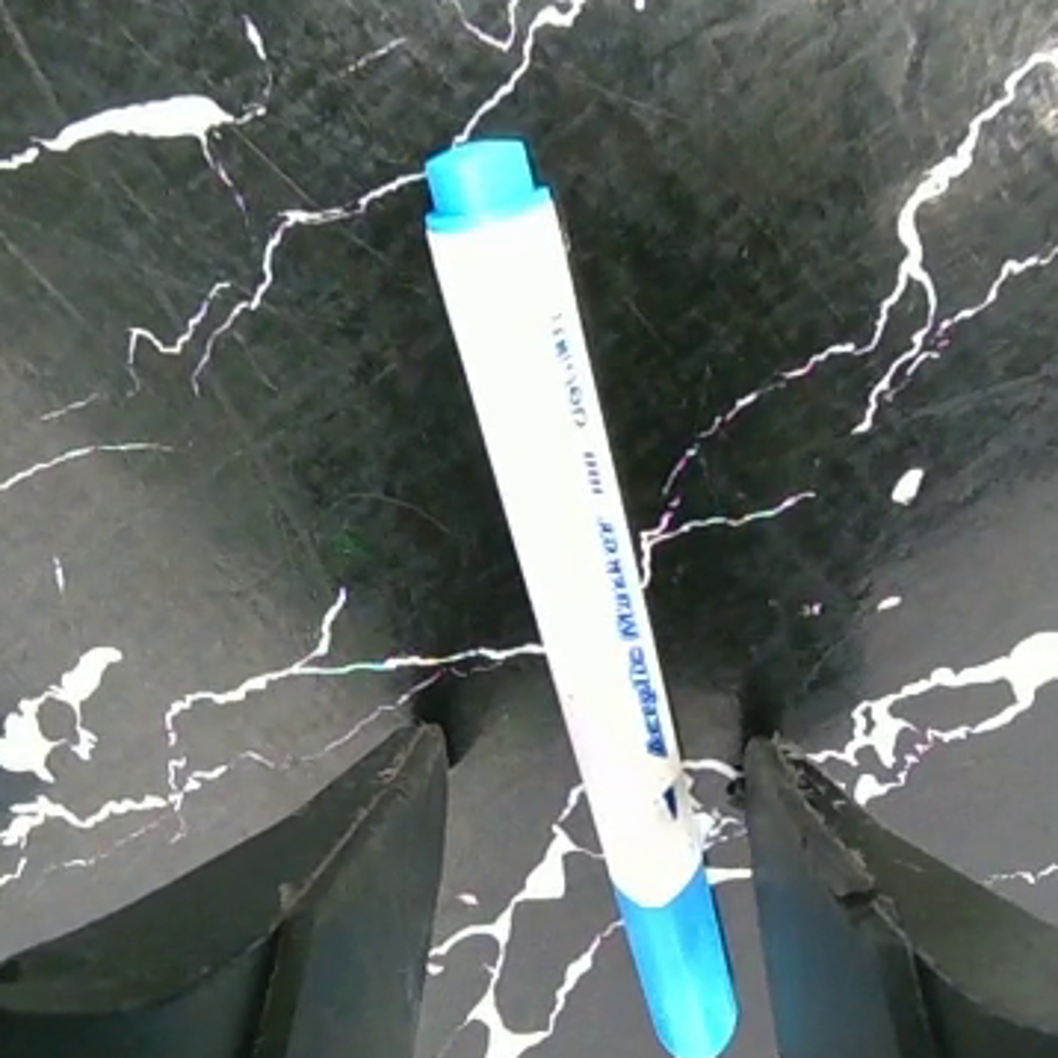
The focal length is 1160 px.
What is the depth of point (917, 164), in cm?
11.8
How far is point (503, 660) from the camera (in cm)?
14.6
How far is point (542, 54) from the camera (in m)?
0.114
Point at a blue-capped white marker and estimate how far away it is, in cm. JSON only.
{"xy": [495, 229], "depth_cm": 11.3}
